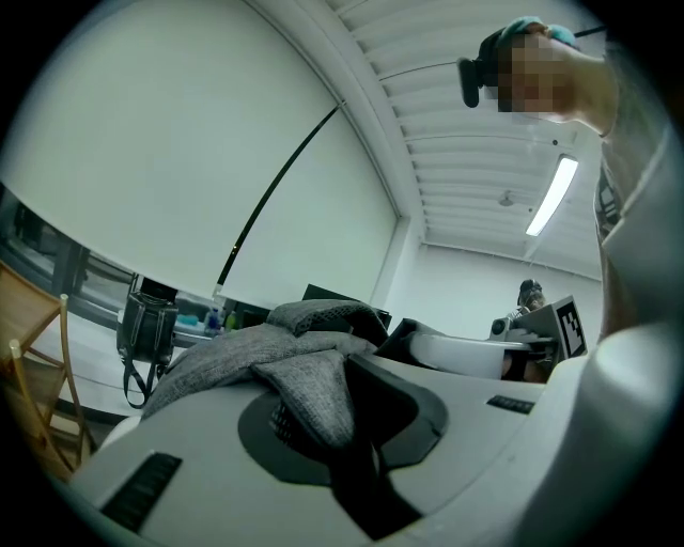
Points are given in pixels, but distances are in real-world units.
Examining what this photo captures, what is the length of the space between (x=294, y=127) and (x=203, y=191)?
0.712m

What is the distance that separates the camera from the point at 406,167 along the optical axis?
1.674 meters

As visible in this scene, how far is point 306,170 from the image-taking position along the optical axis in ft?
3.240

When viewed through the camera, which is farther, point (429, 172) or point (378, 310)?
point (429, 172)

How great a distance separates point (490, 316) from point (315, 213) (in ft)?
9.954

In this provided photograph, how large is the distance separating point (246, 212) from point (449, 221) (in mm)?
2900

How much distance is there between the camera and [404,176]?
1.736 meters

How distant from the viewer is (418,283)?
2.803m

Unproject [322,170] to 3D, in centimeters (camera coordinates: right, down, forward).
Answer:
(-14.9, -78.1, 108.9)

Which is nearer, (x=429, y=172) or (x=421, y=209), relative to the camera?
(x=429, y=172)

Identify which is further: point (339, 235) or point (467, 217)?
point (467, 217)

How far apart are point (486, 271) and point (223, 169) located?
3568 mm

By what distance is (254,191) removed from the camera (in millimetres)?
770

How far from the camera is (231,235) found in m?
0.732

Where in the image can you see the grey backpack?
(311, 390)

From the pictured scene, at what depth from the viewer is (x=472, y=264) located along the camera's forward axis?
2432 millimetres

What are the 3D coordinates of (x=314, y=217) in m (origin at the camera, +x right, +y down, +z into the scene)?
(-0.201, -0.416, 1.140)

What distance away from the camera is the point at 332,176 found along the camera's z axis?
1.186 m
